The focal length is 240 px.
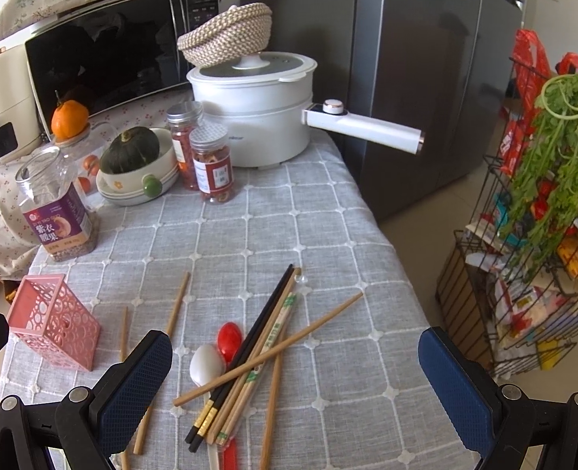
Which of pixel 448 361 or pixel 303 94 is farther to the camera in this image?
pixel 303 94

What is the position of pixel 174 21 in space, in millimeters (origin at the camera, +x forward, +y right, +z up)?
(465, -249, 457)

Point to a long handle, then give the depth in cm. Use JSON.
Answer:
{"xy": [359, 128], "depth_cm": 45.9}

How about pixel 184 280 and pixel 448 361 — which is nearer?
pixel 448 361

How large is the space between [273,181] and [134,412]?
0.465 meters

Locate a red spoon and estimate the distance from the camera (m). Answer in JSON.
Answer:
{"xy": [230, 338], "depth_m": 0.304}

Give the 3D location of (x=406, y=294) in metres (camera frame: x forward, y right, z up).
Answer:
(0.343, 0.149, -0.075)

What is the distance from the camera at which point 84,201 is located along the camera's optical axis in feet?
1.277

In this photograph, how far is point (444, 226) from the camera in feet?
2.910

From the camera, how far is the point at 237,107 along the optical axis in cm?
43.5

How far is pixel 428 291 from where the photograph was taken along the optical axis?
27.71 inches

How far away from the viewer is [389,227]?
2.811 ft

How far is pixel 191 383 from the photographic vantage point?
268 mm

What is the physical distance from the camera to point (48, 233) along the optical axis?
0.336 metres

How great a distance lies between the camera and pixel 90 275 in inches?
14.26

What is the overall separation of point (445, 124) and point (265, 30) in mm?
615

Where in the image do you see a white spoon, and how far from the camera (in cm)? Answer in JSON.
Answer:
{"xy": [206, 366], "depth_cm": 27.5}

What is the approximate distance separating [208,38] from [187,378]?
0.502 meters

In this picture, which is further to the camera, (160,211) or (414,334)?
(160,211)

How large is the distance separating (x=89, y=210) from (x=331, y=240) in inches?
15.97
